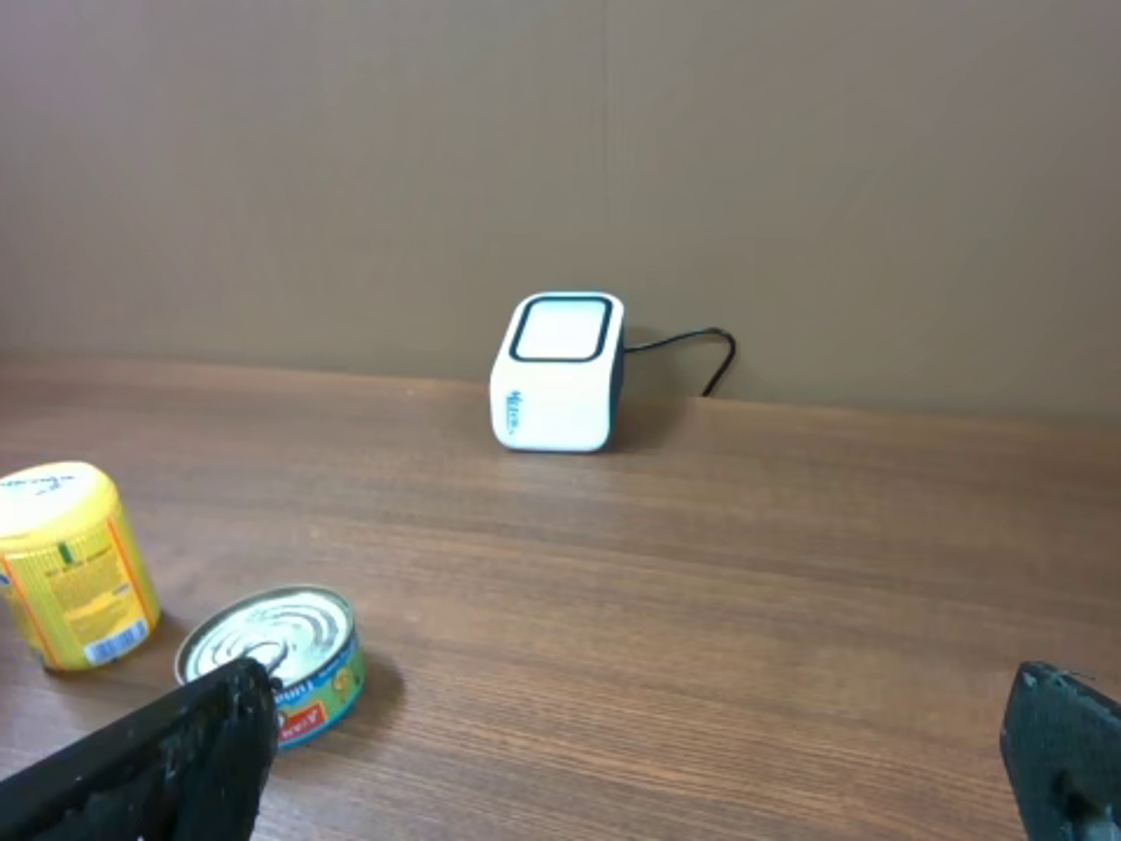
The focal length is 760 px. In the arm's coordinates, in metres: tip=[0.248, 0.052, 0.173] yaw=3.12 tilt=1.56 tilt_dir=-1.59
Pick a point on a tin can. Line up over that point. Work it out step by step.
Tin can: at (286, 629)
Where the gripper would land: below the image
Error right in the image ~ -0.167 m
Error up in the image ~ 0.193 m
Image right, in the arm's axes = (cos(yaw), sin(yaw)) = (cos(3.12), sin(3.12)) = (-1.000, 0.022)
Image up, in the arm's axes = (-sin(yaw), cos(yaw)) = (-0.022, -1.000)
Move = error right * image right + error up * image up = -0.167 * (-1.000, 0.022) + 0.193 * (-0.022, -1.000) = (0.163, -0.197) m
Goal = tip + move = (0.248, 0.052) + (0.163, -0.197) = (0.411, -0.145) m
Distance to move = sqrt(0.163**2 + (-0.197)**2) = 0.256 m
Lined up to begin with (within 0.02 m)? 0.256 >= 0.02, so no
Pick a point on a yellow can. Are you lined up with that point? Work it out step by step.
Yellow can: at (47, 517)
Where the gripper would land: below the image
Error right in the image ~ -0.272 m
Error up in the image ~ 0.211 m
Image right, in the arm's axes = (cos(yaw), sin(yaw)) = (cos(3.12), sin(3.12)) = (-1.000, 0.022)
Image up, in the arm's axes = (-sin(yaw), cos(yaw)) = (-0.022, -1.000)
Move = error right * image right + error up * image up = -0.272 * (-1.000, 0.022) + 0.211 * (-0.022, -1.000) = (0.267, -0.217) m
Goal = tip + move = (0.248, 0.052) + (0.267, -0.217) = (0.515, -0.165) m
Distance to move = sqrt(0.267**2 + (-0.217)**2) = 0.344 m
Lined up (within 0.02 m)? 0.344 >= 0.02, so no
